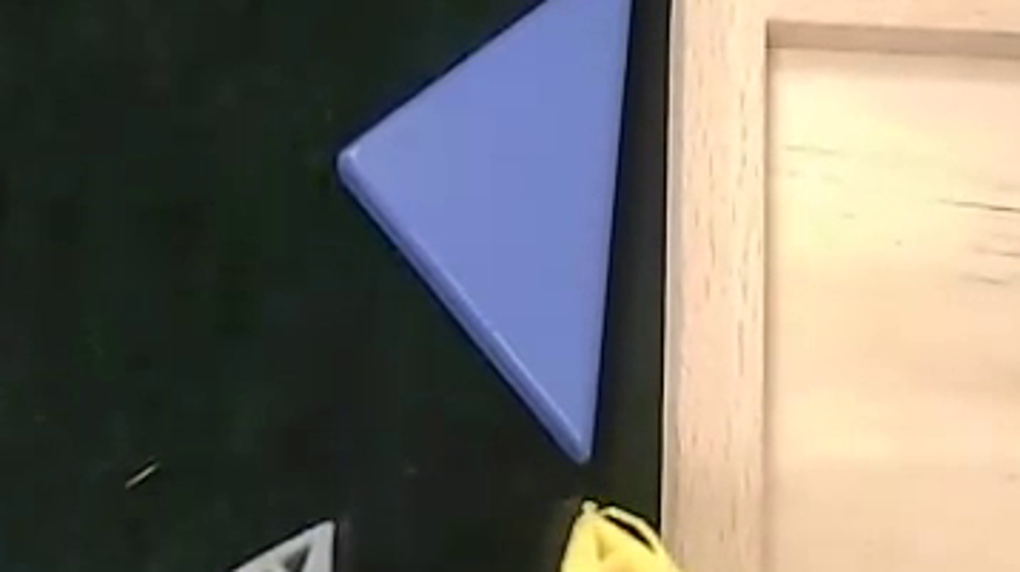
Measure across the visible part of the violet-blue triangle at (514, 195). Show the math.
Physical size: about 3.3 cm
Endpoints: (344, 181), (613, 204)
Size in pixels = sqrt((613 - 344)^2 + (204 - 181)^2) = 270 px
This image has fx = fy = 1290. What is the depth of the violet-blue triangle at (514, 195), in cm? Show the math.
Depth = focal length * physical size / size in pixels = 1290 * 3.3 / 270 = 15.8 cm
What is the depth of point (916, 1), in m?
0.167
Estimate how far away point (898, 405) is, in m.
0.161
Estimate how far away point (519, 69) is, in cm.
16.0
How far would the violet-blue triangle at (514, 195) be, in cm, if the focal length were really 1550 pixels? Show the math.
Depth = focal length * physical size / size in pixels = 1550 * 3.3 / 270 = 18.9 cm
